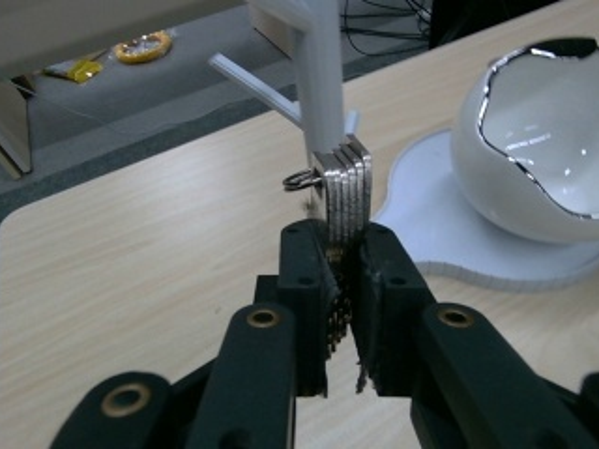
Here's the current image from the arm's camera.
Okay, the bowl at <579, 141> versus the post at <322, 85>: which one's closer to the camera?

post

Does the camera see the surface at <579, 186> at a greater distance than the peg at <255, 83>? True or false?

True

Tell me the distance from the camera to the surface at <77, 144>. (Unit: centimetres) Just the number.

140.4

